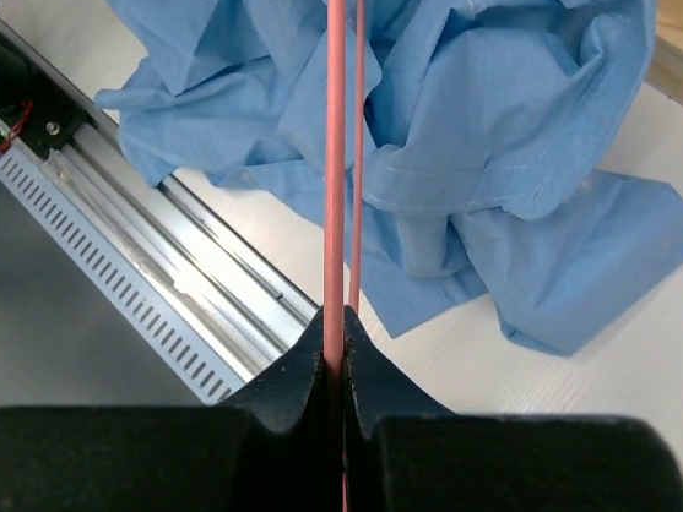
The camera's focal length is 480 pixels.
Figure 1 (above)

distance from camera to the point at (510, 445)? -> Approx. 0.032 metres.
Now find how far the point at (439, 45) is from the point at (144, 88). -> Approx. 0.315 metres.
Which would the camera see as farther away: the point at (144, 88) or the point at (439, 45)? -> The point at (144, 88).
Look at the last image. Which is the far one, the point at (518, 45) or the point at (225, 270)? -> The point at (225, 270).
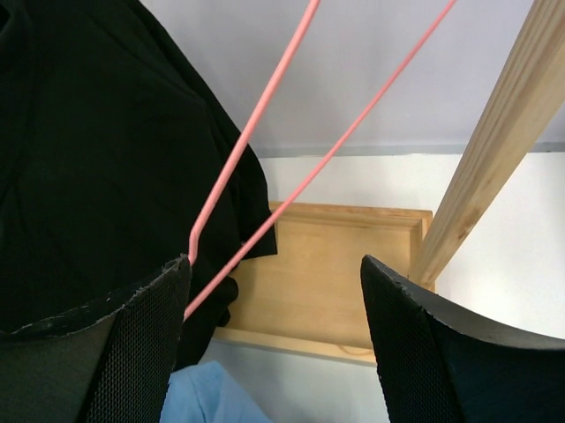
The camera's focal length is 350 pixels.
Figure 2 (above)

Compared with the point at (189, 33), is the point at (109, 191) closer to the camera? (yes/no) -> Yes.
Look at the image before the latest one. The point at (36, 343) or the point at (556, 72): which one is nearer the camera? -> The point at (556, 72).
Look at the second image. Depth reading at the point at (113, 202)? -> Approx. 0.294 metres.
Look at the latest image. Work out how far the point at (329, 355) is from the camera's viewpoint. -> Approx. 0.466 metres.
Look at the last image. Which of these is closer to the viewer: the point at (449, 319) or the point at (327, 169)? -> The point at (449, 319).
